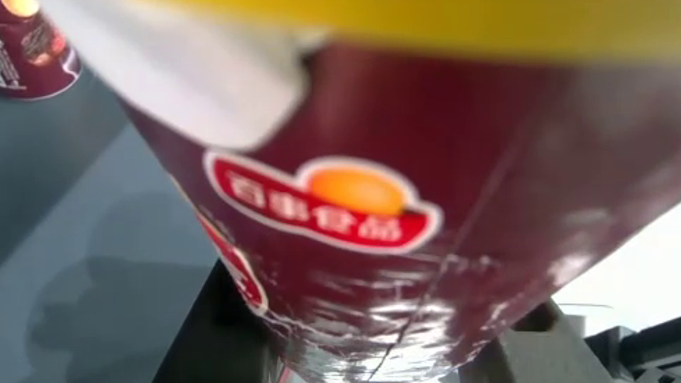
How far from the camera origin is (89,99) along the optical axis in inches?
12.14

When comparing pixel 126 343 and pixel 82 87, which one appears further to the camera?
pixel 82 87

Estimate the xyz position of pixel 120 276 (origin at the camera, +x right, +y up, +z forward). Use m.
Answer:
(-0.123, -0.047, 0.248)

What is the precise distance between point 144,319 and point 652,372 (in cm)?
27.5

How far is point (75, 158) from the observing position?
0.282 metres

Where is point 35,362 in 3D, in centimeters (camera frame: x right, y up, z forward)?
(-14.9, -8.4, 21.2)

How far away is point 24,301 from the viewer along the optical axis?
0.746 feet

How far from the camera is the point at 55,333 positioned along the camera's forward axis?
222mm

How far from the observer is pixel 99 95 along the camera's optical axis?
1.027ft

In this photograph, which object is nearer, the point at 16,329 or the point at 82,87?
the point at 16,329

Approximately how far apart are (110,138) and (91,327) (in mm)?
127

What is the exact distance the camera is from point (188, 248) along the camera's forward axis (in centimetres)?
26.7

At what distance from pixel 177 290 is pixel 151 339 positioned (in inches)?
1.18

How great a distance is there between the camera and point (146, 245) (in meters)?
0.261

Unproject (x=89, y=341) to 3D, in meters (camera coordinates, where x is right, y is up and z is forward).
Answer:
(-0.128, -0.077, 0.224)

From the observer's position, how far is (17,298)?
22.7 centimetres

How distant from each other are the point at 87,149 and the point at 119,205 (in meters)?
0.047

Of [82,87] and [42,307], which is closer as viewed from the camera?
[42,307]

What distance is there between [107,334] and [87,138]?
13.3 centimetres

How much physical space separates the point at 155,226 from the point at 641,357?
283mm

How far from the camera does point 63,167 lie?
0.276 meters
